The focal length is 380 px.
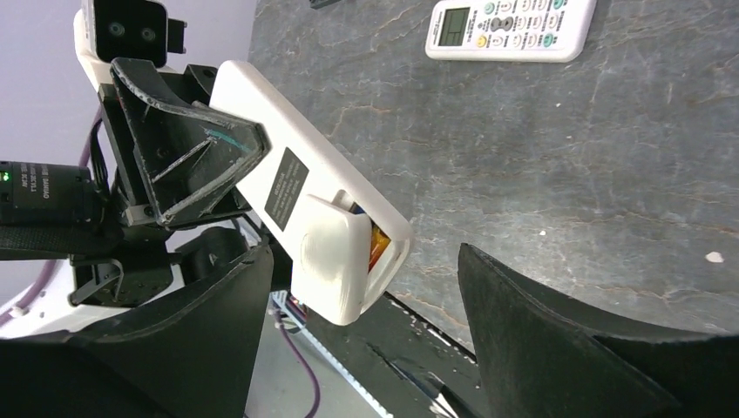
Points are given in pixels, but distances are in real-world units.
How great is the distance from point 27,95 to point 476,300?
652 millimetres

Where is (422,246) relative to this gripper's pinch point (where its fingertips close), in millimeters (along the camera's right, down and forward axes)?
(55, 19, 222)

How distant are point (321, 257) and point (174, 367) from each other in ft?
0.28

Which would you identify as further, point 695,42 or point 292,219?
point 695,42

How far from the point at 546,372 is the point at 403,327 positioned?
12.81 inches

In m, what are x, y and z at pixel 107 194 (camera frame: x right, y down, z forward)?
(-0.184, -0.011, 0.265)

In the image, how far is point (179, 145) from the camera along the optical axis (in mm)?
208

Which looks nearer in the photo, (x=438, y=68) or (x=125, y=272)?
(x=125, y=272)

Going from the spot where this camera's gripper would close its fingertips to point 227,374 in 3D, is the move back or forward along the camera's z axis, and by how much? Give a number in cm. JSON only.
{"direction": "back", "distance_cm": 4.8}

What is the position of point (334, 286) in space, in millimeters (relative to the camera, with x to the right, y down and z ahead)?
(-14, 32, 155)

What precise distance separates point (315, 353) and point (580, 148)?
392 mm

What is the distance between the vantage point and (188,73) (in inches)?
9.56

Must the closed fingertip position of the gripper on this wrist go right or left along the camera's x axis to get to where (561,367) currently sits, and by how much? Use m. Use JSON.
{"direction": "right", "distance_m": 0.038}

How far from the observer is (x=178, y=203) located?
0.636ft

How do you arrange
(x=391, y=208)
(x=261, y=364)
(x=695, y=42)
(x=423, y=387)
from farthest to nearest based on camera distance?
(x=261, y=364) > (x=423, y=387) > (x=695, y=42) > (x=391, y=208)

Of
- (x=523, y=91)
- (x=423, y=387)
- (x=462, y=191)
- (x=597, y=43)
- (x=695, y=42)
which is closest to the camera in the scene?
(x=695, y=42)

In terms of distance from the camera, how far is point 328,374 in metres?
0.48

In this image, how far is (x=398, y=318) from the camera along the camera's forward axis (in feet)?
1.29

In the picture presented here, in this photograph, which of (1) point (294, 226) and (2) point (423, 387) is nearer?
(1) point (294, 226)

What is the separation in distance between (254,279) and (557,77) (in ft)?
0.87

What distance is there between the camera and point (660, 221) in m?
0.24

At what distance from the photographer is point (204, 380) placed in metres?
0.09

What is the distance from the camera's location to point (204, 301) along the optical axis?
0.09 meters

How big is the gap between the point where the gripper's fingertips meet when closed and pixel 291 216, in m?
0.04

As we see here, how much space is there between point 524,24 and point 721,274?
0.20 metres

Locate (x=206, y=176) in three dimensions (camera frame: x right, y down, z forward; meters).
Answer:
(-0.084, -0.017, 0.195)

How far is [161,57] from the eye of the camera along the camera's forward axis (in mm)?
256
